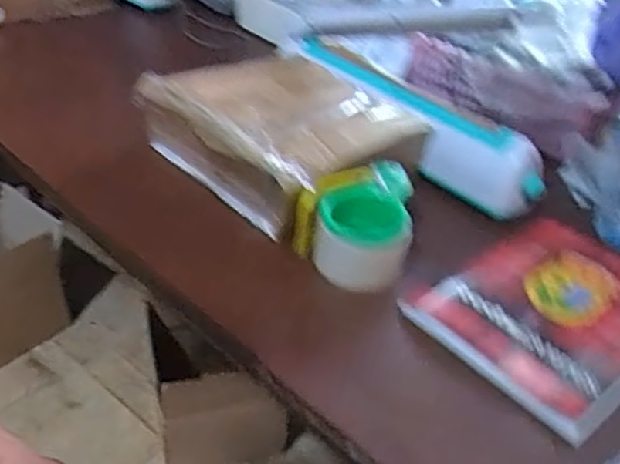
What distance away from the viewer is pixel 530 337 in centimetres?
51.1

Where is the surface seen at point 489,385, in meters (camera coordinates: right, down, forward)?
(0.143, 0.123, 0.484)

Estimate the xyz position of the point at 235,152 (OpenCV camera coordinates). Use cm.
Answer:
(-6.9, -7.4, 59.1)

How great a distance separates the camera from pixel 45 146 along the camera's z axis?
1.06m

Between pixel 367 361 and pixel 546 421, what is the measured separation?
5.64 inches

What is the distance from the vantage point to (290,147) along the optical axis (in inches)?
23.67

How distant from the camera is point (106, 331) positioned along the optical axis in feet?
4.98

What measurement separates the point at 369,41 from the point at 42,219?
2.770 ft

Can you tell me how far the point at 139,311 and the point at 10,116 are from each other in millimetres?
604

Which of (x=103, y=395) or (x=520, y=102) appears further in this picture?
(x=103, y=395)

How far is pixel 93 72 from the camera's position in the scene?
0.97 meters

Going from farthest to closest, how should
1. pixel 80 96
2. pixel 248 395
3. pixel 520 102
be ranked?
pixel 248 395 → pixel 80 96 → pixel 520 102

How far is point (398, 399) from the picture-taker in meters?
0.46

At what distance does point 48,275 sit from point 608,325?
1194 mm

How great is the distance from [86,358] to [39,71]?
0.71m

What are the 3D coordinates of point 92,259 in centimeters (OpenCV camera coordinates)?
(-58.0, 7.4, 172.4)

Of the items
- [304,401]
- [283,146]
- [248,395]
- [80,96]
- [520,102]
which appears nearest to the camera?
[304,401]

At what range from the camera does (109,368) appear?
143.0 centimetres

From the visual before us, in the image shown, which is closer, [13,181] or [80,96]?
[80,96]

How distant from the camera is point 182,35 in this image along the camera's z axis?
108.9cm

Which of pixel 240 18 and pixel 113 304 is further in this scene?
pixel 113 304

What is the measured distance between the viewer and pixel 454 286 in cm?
55.9
